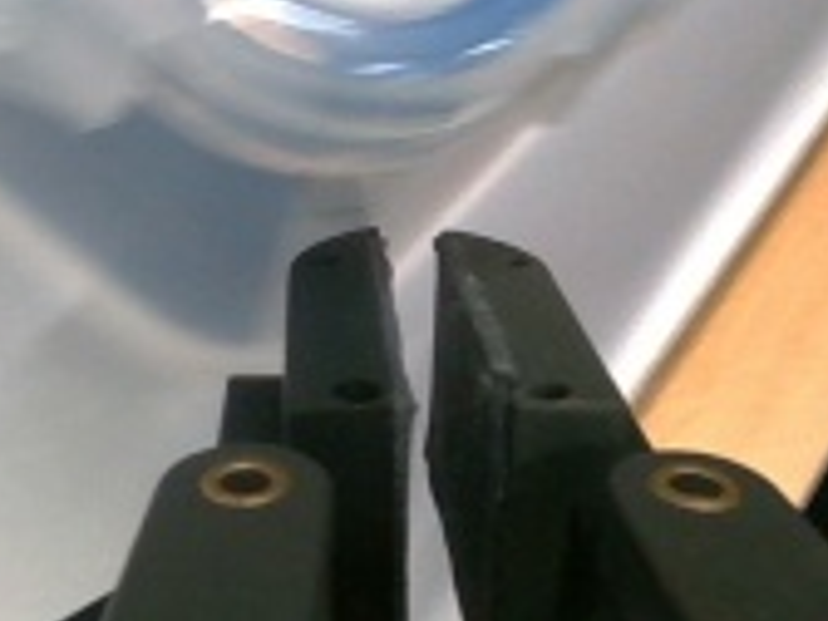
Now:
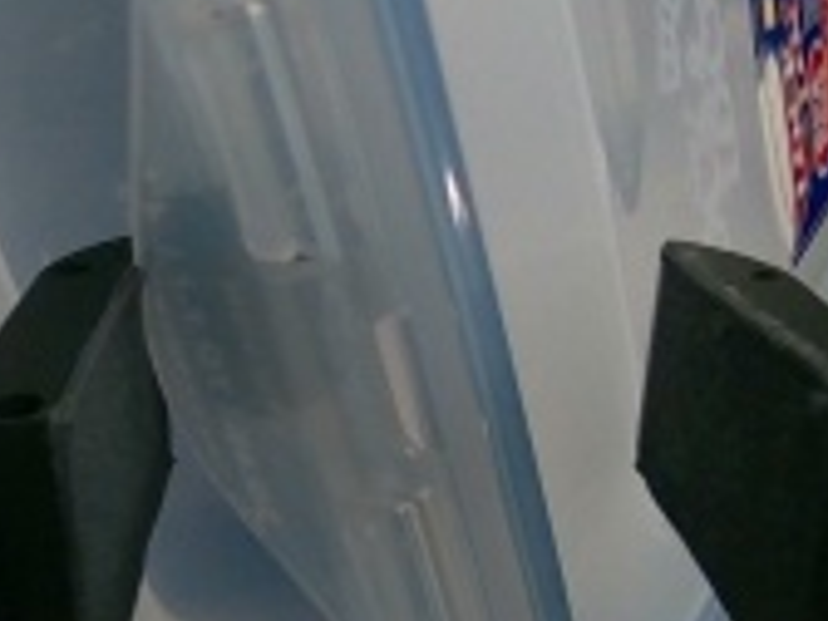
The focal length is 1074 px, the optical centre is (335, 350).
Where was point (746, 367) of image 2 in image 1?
on the gripper
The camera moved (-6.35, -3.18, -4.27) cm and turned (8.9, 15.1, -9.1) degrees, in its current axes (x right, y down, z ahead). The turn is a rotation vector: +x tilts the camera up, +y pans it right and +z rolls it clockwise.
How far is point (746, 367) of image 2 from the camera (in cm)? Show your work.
Same point in image 1: it moves with the camera, so can't triangulate
Estimated depth ~ 8.8 cm
